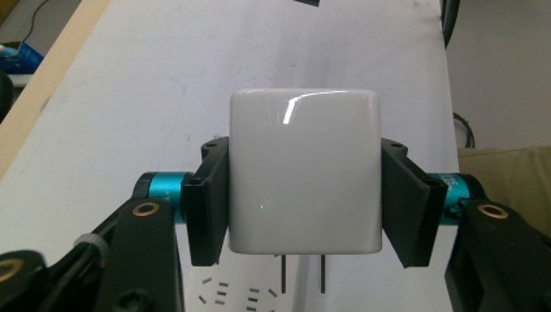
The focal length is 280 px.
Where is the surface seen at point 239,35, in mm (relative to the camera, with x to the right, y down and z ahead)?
(-49, -163, 380)

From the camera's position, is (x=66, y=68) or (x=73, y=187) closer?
(x=73, y=187)

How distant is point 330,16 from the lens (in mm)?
368

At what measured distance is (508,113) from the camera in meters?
0.914

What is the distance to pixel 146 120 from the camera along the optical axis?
343 millimetres

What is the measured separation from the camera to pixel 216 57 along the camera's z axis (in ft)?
1.212

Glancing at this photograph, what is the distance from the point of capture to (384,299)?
0.221 meters

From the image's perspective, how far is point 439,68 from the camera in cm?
30.7

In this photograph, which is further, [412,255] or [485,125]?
[485,125]

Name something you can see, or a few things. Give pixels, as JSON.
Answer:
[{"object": "glossy white charger", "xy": [303, 178]}]

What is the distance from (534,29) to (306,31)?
3.869 ft

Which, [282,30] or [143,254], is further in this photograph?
[282,30]

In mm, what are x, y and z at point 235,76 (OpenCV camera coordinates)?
(-50, -100, 351)

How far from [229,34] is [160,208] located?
0.363 meters

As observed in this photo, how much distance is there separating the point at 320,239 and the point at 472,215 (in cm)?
4.1

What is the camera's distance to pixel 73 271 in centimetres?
6.0

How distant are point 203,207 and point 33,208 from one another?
1.157ft

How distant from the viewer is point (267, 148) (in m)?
0.077
